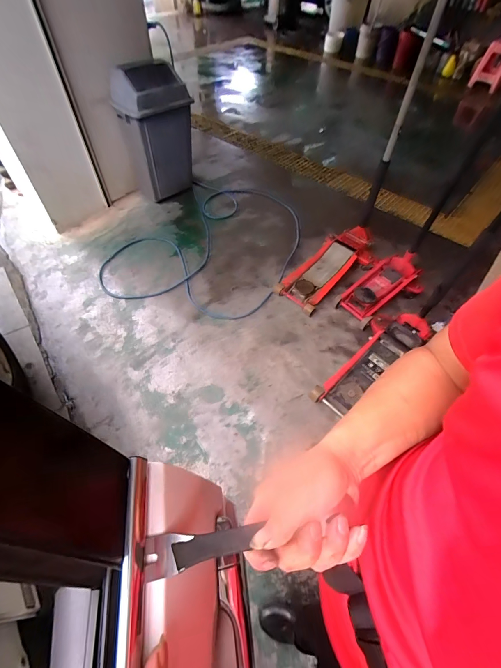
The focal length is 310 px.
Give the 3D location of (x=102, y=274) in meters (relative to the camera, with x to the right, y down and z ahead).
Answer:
(-0.942, -0.376, 1.986)

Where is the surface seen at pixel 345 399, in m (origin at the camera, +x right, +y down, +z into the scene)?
(0.398, 0.273, 1.312)

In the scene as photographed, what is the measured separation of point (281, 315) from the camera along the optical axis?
1775 millimetres

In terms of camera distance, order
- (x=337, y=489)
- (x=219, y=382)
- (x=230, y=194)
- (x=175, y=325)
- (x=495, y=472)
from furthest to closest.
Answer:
(x=230, y=194) > (x=175, y=325) > (x=219, y=382) > (x=337, y=489) > (x=495, y=472)

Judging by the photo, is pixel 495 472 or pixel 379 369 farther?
pixel 379 369

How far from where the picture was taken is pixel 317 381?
4.993 ft

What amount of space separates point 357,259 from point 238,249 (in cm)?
76.3

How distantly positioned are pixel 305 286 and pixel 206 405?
887 millimetres

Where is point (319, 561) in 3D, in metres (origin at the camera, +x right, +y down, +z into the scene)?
(0.057, 0.187, 0.258)

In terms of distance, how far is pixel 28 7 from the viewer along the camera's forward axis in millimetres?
1285

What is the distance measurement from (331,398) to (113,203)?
2032 mm

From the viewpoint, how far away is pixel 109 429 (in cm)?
148.7

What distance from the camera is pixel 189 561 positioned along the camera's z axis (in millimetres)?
270

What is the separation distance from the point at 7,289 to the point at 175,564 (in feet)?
7.152

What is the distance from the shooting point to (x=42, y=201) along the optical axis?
204.6cm

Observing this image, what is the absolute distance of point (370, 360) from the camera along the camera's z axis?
57.05 inches

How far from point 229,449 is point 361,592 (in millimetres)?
1087

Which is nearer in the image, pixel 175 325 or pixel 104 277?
pixel 175 325

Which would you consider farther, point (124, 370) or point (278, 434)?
point (124, 370)

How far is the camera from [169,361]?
1630 mm

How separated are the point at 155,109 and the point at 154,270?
0.938 meters

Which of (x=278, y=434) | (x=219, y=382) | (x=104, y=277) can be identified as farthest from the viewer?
(x=104, y=277)

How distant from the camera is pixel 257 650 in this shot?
102.9 centimetres
